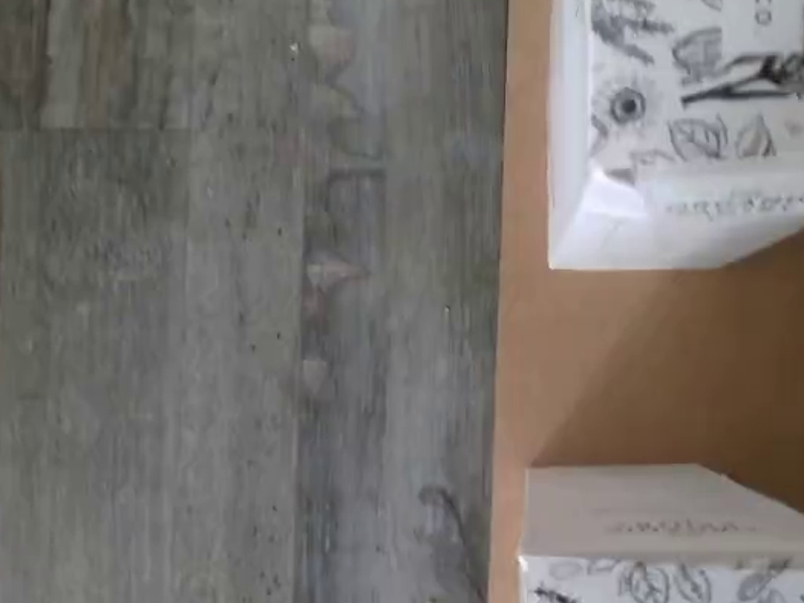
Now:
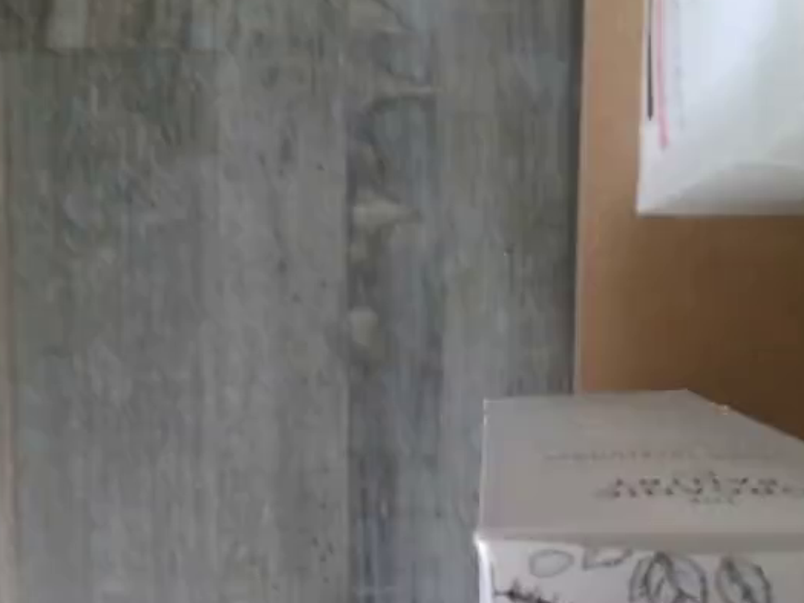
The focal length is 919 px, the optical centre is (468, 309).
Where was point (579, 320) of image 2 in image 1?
[497, 364]
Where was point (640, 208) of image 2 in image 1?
[550, 262]
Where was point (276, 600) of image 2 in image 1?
out of view
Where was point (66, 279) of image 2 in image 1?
[45, 328]
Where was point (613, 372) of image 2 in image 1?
[527, 410]
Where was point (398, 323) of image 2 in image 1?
[346, 372]
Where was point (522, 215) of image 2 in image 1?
[459, 276]
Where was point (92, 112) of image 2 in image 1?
[77, 180]
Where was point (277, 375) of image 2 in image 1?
[234, 418]
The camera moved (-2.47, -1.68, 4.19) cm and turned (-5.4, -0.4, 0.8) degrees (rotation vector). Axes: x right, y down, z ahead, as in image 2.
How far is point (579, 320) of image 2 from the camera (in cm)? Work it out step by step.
Match in image 1: (497, 364)
Lens distortion: small
With the camera's turn undone = (497, 364) rotated by (5.4, 0.4, -0.8) degrees = (504, 277)
Parallax in x = 504 − 579 = -75 px
Pixels from centre = 504 − 468 = 36 px
Depth = (focal length × move right − pixels from centre × move ahead) / parallax = (919 × (-2.47) − 36 × 4.19) / (-75) = (-2269.93 − 150.84) / (-75) = -2420.77 / (-75) = 32.3 cm
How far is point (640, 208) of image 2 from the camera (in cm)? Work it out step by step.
Match in image 1: (550, 262)
Lens distortion: small
With the camera's turn undone = (550, 262) rotated by (5.4, 0.4, -0.8) degrees = (556, 173)
Parallax in x = 556 − 640 = -84 px
Pixels from centre = 556 − 468 = 88 px
Depth = (focal length × move right − pixels from centre × move ahead) / parallax = (919 × (-2.47) − 88 × 4.19) / (-84) = (-2269.93 − 368.72) / (-84) = -2638.65 / (-84) = 31.4 cm
